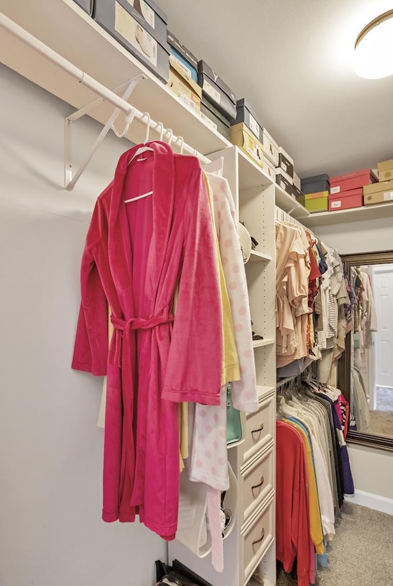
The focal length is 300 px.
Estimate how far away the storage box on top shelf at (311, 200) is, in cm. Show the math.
Opposite edges: (297, 200), (328, 195)
Actual size: about 24.4 cm
Size in the image = sqrt((328 - 297)^2 + (200 - 195)^2) = 31 px
Distance from the camera = focal length * actual size / size in the image = 300 * 24.4 / 31 = 236.1 cm
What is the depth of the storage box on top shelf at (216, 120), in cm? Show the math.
Opposite edges: (203, 97), (229, 139)
Actual size: about 22.1 cm
Size in the image = sqrt((229 - 203)^2 + (139 - 97)^2) = 49 px
Distance from the camera = focal length * actual size / size in the image = 300 * 22.1 / 49 = 135.3 cm
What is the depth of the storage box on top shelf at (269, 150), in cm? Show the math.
Opposite edges: (264, 128), (276, 167)
Actual size: about 23.7 cm
Size in the image = sqrt((276 - 264)^2 + (167 - 128)^2) = 41 px
Distance from the camera = focal length * actual size / size in the image = 300 * 23.7 / 41 = 173.4 cm
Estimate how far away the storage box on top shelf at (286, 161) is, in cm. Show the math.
Opposite edges: (279, 147), (292, 178)
Actual size: about 22.5 cm
Size in the image = sqrt((292 - 279)^2 + (178 - 147)^2) = 34 px
Distance from the camera = focal length * actual size / size in the image = 300 * 22.5 / 34 = 198.5 cm
